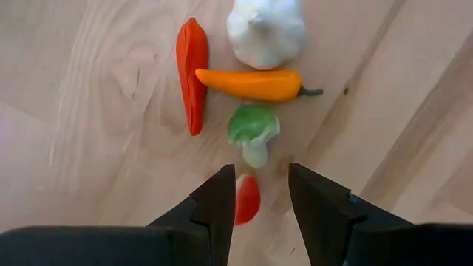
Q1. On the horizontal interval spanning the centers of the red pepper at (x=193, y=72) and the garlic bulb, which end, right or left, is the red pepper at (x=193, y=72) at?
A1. Left.

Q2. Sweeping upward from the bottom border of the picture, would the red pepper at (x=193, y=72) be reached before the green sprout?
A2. No.

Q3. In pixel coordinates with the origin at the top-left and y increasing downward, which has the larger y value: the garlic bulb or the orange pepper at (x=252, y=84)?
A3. The orange pepper.

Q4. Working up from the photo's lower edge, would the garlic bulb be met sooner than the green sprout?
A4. No.

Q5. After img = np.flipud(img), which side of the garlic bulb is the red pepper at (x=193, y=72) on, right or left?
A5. Left.

